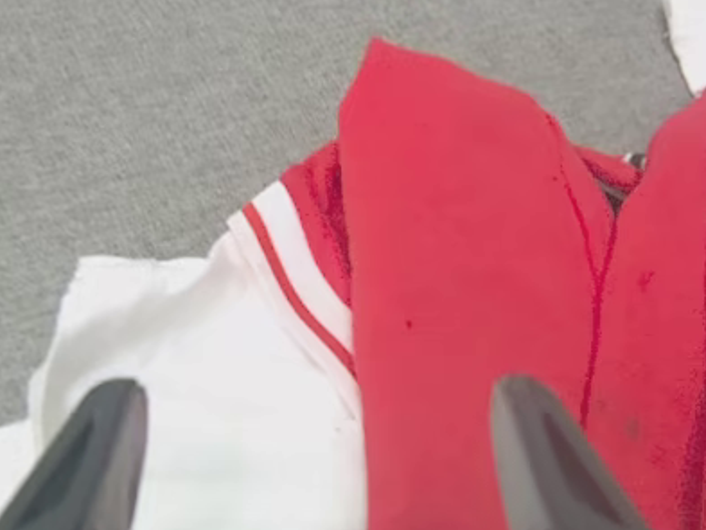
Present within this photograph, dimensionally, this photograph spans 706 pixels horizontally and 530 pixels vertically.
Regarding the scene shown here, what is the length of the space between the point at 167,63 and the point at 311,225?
3.51 inches

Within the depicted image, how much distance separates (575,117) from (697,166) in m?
0.07

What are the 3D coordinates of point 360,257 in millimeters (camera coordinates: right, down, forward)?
(1, -1, 202)

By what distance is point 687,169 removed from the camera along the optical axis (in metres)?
0.22

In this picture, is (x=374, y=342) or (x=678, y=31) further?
(x=678, y=31)

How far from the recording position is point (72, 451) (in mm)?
88

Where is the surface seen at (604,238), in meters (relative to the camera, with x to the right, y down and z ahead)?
(0.060, -0.006, 0.212)

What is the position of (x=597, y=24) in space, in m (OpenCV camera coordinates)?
(0.082, -0.081, 0.307)

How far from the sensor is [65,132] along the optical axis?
25.5cm

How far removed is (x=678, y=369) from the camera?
7.46 inches

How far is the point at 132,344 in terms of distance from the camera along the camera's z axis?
0.20 metres

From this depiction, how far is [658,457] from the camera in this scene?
18.1 centimetres

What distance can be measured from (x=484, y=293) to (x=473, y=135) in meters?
0.04

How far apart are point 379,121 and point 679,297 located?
0.08 meters

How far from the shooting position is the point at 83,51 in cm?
27.4

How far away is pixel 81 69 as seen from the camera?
26.9 cm

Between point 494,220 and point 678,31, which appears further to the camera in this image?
point 678,31

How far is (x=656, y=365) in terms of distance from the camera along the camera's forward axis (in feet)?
0.62

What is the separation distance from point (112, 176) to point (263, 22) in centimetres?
7.7

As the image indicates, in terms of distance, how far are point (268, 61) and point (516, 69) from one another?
0.260ft
